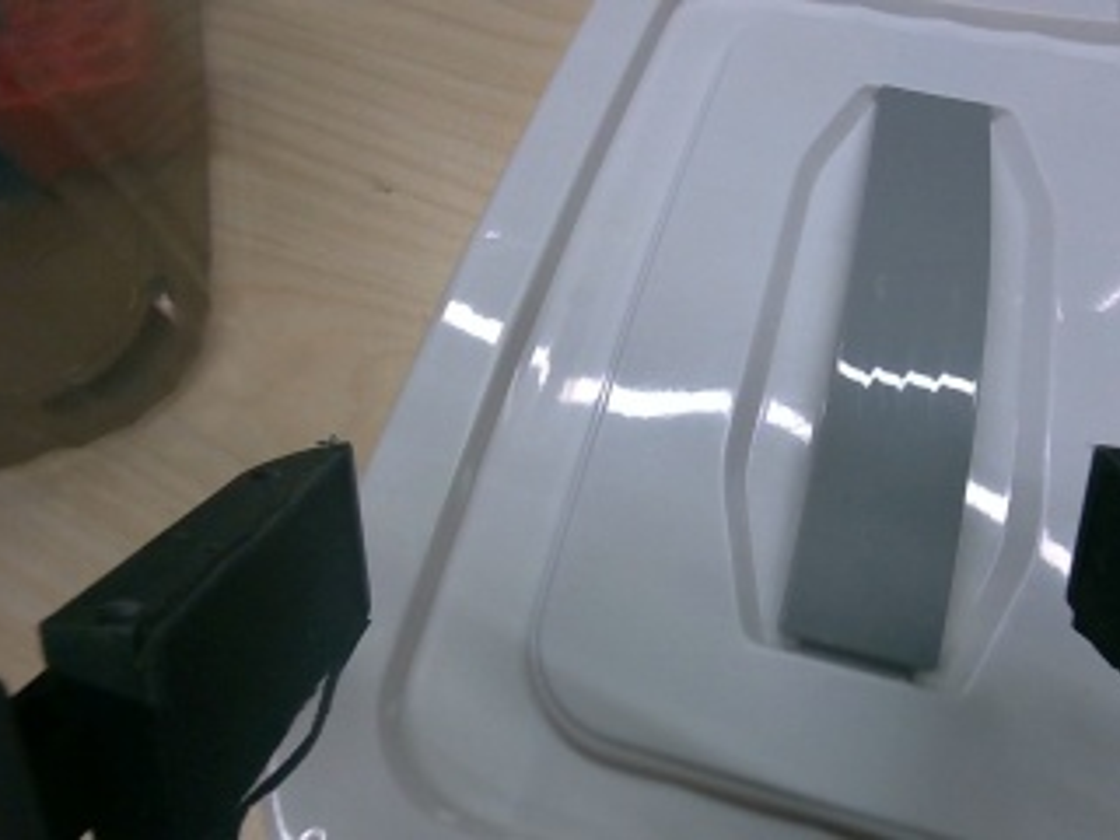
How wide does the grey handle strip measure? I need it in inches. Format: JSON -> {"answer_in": 0.9}
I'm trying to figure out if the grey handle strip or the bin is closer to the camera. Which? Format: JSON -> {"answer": "grey handle strip"}
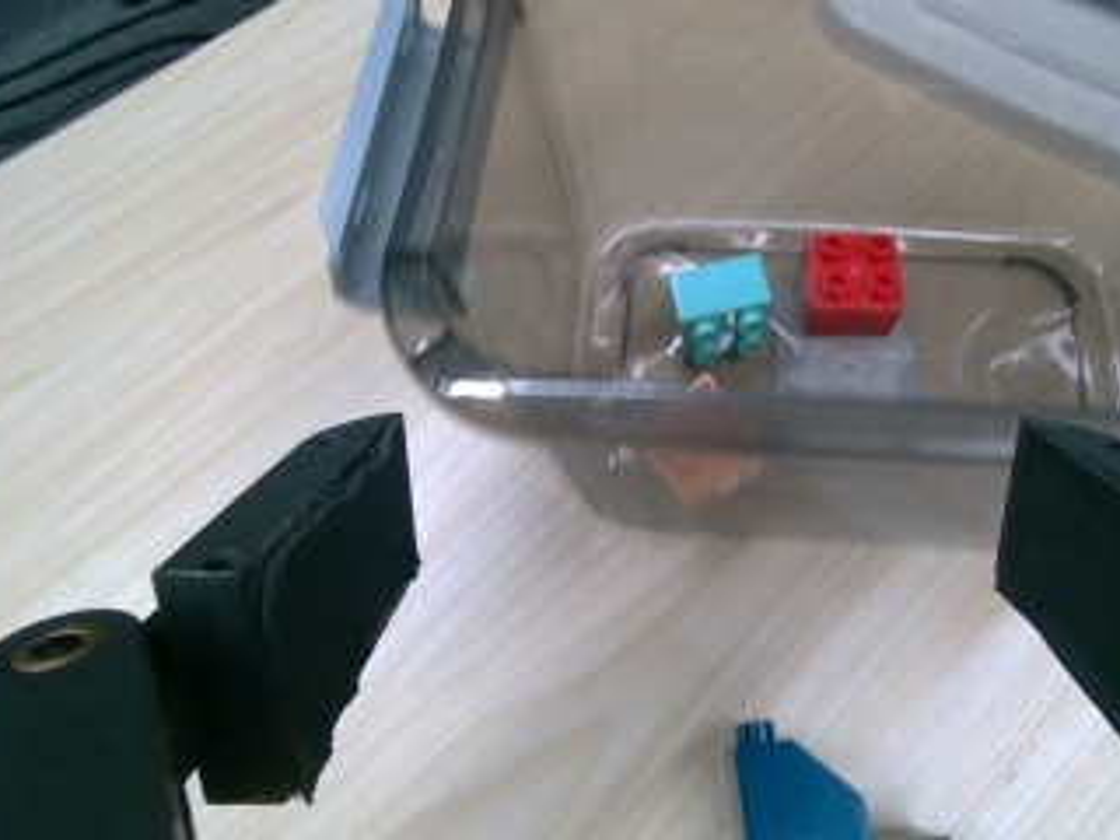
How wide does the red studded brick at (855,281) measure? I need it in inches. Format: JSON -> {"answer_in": 1.3}
